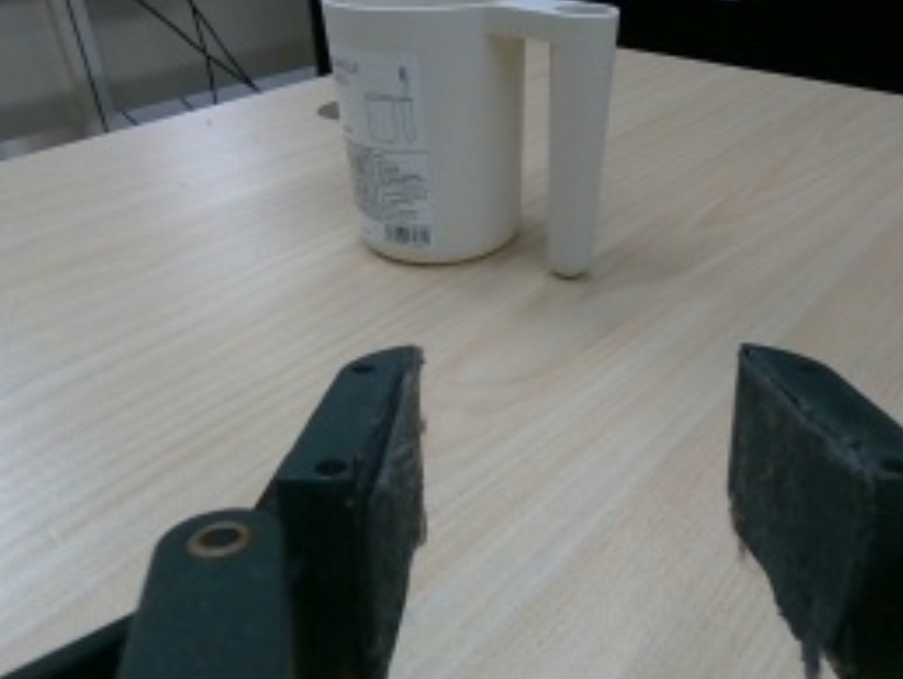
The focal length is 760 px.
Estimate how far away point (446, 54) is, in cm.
26.0
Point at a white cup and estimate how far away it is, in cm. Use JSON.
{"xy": [428, 36], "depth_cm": 25.6}
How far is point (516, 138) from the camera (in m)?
0.301
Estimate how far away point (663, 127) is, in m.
0.459
